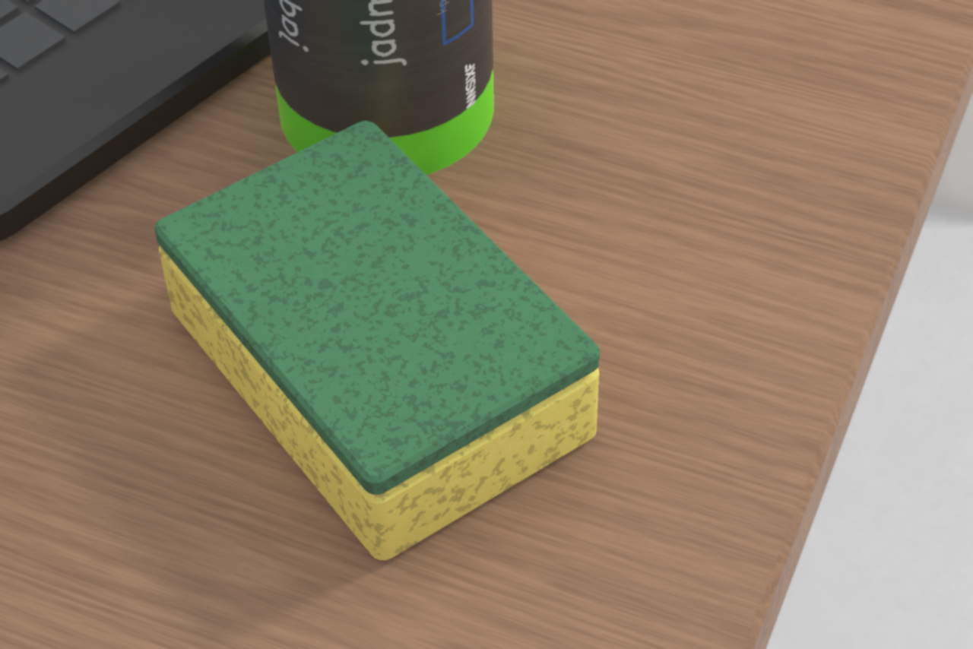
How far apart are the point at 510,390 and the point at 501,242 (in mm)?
77

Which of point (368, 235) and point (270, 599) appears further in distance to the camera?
point (368, 235)

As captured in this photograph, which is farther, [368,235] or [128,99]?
[128,99]

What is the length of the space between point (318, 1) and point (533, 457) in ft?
0.383

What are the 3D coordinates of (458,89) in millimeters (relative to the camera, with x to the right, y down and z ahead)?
(-7, -57, 455)

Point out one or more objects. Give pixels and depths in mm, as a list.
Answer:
- sponge (379, 335): 394 mm

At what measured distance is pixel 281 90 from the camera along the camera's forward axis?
1.523 ft

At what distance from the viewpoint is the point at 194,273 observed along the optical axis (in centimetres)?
40.7

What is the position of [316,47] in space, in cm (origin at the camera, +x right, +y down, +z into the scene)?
(-4.0, -6.5, 43.9)

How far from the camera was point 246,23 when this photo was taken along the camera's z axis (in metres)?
0.490

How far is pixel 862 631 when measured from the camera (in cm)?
116.3

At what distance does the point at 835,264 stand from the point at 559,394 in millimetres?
92

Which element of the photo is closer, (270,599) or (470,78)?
(270,599)

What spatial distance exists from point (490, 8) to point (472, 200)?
0.047 metres

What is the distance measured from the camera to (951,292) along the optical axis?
1.349 metres

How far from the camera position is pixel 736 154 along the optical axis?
0.472 meters

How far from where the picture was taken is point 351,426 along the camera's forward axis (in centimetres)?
37.8

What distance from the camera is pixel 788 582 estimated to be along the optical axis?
415 millimetres
